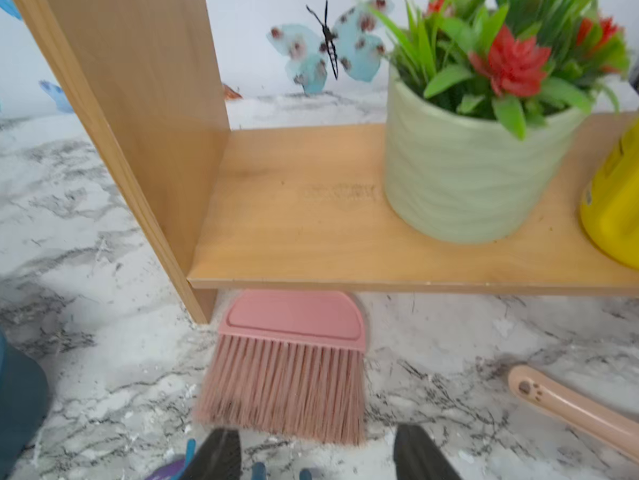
Operator: Which one is deeper in the image, the potted plant located at (468, 166) or the wooden shelf located at (318, 237)? Return JSON.
Robot: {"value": "wooden shelf"}
Operator: Which one is deeper in the image, the point at (307, 452) or the point at (530, 87)? Return JSON.
Robot: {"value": "point at (307, 452)"}
Operator: Which one is deeper in the image, the point at (417, 78) or the point at (434, 204)? Return JSON.
Robot: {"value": "point at (434, 204)"}
Operator: Which one is deeper in the image, the pink brush located at (290, 372) or the point at (255, 8)? Return JSON.
Robot: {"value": "point at (255, 8)"}
Operator: Checking: how far is the point at (535, 346) from my camera right now? Use mm. Return JSON.
Robot: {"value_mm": 275}
Operator: Estimate how far from the lens the point at (270, 326) is. Use mm. Return JSON.
Robot: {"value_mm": 293}
Operator: The potted plant located at (468, 166) to the pink brush located at (290, 372), how far? Use mm. Return JSON.
Robot: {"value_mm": 180}
